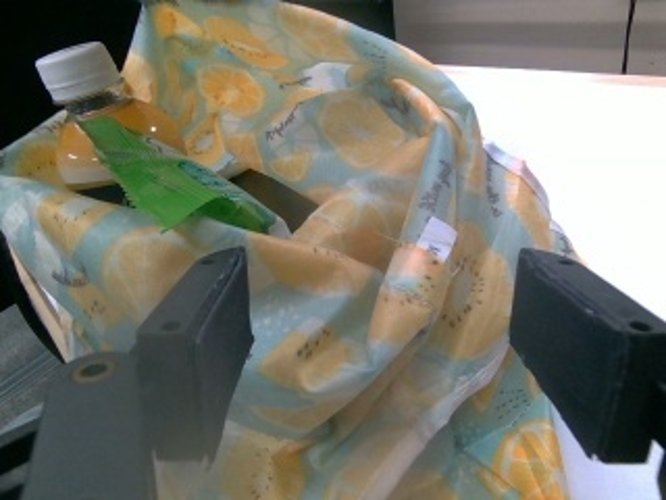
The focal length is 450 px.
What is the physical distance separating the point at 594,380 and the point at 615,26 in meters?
1.629

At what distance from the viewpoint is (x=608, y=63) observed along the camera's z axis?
1380mm

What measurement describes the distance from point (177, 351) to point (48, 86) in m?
0.183

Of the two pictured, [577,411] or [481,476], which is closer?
[577,411]

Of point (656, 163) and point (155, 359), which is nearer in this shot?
point (155, 359)

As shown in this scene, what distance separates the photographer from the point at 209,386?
0.074 meters

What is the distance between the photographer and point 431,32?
1730 mm

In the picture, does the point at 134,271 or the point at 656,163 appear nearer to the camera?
the point at 134,271

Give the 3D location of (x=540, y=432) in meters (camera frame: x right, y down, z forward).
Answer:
(0.082, 0.072, 0.176)

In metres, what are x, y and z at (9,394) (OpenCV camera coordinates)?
(-0.953, 0.426, 1.338)

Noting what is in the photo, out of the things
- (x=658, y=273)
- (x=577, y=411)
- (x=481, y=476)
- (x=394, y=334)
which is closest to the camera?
(x=577, y=411)

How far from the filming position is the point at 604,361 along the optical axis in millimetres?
69

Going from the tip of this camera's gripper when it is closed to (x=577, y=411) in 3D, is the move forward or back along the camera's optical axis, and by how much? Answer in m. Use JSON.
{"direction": "back", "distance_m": 0.037}

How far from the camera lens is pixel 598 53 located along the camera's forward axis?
138.4 cm

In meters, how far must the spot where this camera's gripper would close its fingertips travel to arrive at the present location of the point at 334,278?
0.040

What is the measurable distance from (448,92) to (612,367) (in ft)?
0.453

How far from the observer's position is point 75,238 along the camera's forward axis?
0.157 m

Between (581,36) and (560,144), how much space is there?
132.0cm

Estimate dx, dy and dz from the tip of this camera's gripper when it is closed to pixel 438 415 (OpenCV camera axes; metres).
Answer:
(0.026, 0.052, 0.045)

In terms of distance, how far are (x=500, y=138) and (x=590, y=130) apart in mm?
71

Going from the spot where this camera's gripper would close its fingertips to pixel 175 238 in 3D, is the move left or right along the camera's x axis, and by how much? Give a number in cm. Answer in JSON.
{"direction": "left", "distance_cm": 6.0}

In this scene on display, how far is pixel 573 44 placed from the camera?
1.418 m

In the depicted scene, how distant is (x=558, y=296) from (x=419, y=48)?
193.0cm

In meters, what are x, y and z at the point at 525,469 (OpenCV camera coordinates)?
(0.073, 0.083, 0.169)

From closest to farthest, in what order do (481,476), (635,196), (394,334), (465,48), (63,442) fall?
(63,442) < (394,334) < (481,476) < (635,196) < (465,48)

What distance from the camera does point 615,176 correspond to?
0.314 meters

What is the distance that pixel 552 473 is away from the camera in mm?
166
